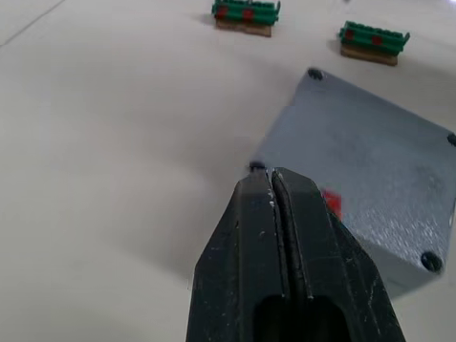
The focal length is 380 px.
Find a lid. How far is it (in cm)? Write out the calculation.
Position in the image: (378, 162)
Edges: (297, 87), (449, 240)
Apparent span = sqrt((449 - 297)^2 + (240 - 87)^2) = 216 px
Actual span: about 8.4 cm
Distance = focal length * actual span / apparent span = 380 * 8.4 / 216 = 14.8 cm
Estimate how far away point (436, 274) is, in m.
0.122
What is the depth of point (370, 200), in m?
0.140
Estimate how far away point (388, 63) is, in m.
0.289
